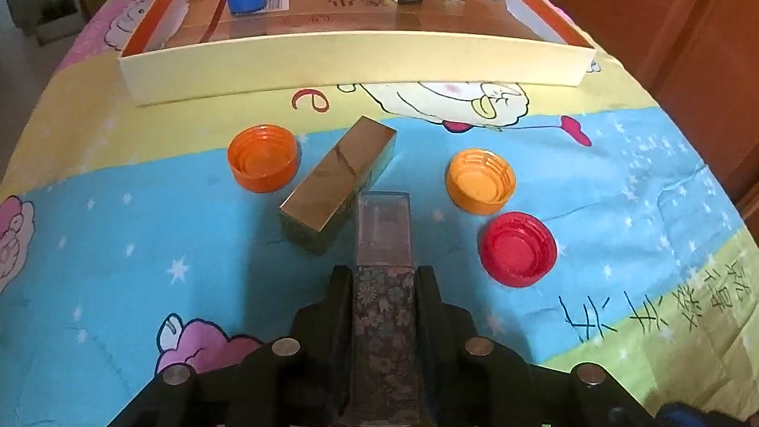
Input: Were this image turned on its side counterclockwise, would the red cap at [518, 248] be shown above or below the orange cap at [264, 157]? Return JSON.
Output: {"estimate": "above"}
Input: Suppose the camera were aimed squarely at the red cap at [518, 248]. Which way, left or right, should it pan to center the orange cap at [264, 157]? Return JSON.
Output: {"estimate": "left"}
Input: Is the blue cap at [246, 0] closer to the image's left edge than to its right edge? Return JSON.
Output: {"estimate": "yes"}
